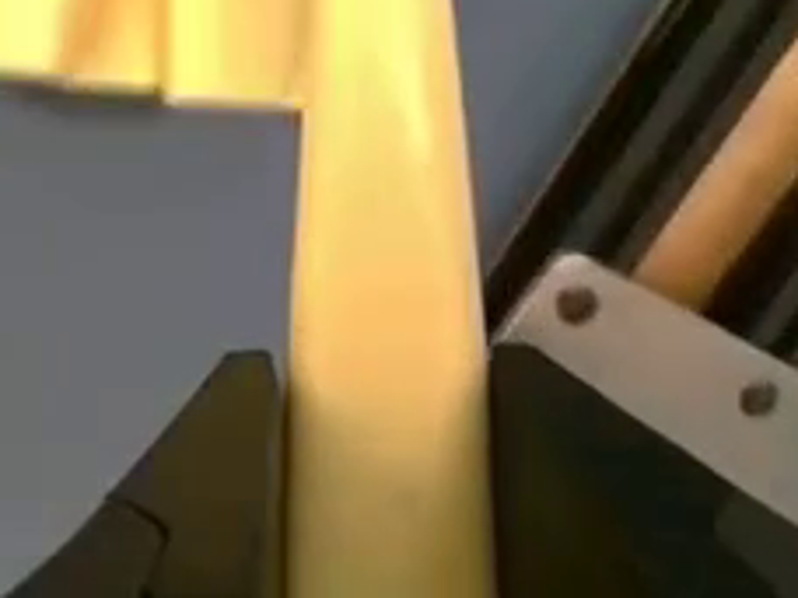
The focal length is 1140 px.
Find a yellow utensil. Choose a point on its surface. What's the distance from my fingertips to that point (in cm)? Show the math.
Where the fingertips would meet: at (374, 427), depth ≈ 10.9 cm
Yellow utensil: at (386, 204), depth ≈ 10.0 cm
Forward = object depth - fingertip depth = 10.0 - 10.9 = -0.9 cm
Right of the fingertips ≈ 0.0 cm
Down from the fingertips ≈ -2.1 cm
Distance = √(forward² + right² + down²) = √((-0.9)² + 0.0² + (-2.1)²) = 2.3 cm
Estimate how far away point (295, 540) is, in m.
0.095
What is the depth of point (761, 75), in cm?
24.1
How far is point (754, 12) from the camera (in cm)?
23.8
